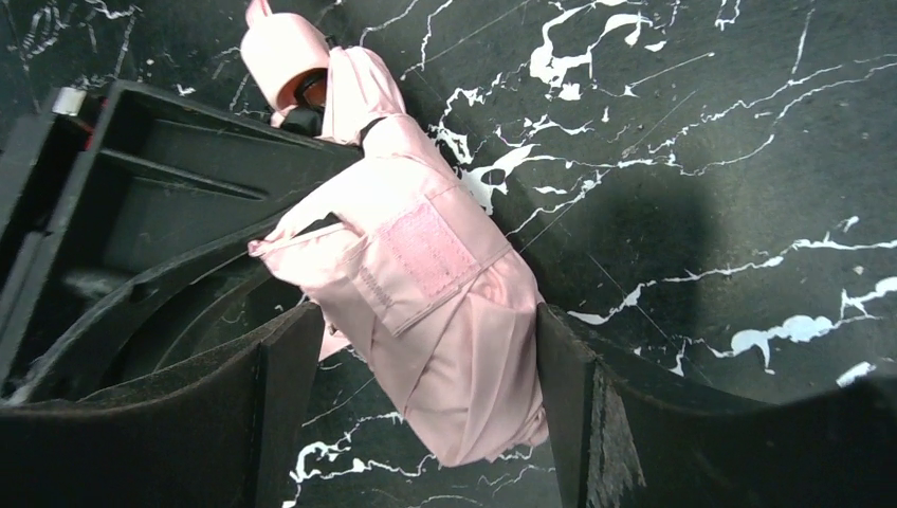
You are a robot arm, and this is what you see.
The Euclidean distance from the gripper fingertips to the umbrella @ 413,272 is 2.0 cm.
